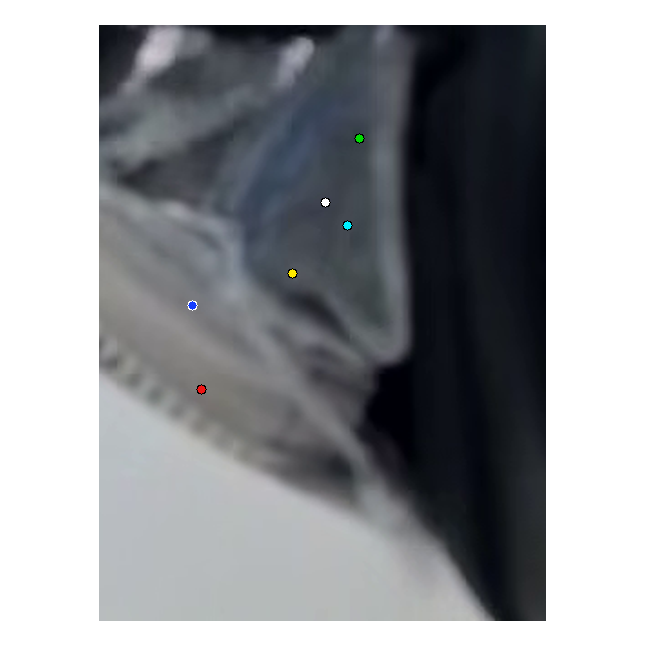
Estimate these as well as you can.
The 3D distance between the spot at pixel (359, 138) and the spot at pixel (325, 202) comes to 10 mm.
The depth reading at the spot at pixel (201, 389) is 88 mm.
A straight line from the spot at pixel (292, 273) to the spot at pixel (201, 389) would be 26 mm long.
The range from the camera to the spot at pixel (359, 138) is 72 mm.
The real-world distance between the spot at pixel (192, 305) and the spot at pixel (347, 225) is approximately 26 mm.
